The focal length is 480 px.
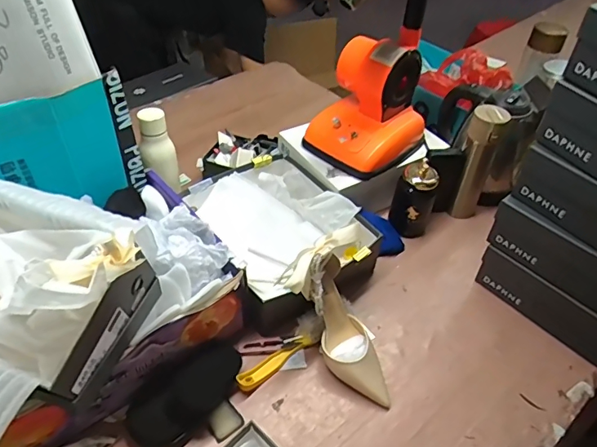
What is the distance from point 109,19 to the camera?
1.554 m

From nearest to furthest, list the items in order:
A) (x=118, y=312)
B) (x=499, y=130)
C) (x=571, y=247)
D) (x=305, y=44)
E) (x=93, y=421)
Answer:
(x=118, y=312)
(x=93, y=421)
(x=571, y=247)
(x=499, y=130)
(x=305, y=44)

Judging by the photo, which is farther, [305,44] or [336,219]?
[305,44]

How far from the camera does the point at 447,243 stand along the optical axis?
38.48 inches

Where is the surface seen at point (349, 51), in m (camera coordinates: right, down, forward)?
(0.098, -0.328, 0.910)

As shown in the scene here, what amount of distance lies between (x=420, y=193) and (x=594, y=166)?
0.300 meters

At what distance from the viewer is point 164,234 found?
0.715m

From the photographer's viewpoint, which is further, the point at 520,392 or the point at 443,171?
the point at 443,171

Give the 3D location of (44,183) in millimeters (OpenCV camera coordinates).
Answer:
(-382, -60, 719)

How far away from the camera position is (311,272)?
690mm

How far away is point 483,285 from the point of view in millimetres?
876

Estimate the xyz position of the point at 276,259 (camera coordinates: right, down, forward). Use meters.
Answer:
(-0.040, 0.066, 0.862)

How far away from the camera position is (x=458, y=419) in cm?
69.9

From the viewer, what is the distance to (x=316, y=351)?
2.518ft

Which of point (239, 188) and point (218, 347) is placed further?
point (239, 188)

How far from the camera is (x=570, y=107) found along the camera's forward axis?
67.5 centimetres

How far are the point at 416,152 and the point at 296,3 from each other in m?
0.842

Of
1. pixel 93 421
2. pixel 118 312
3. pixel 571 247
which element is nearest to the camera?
pixel 118 312

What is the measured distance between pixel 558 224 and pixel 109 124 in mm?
700

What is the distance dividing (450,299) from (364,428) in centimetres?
30.1

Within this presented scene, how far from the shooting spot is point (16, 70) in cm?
61.9

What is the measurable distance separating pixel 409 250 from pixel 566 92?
39.2 cm

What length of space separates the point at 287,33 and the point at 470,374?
4.130 feet
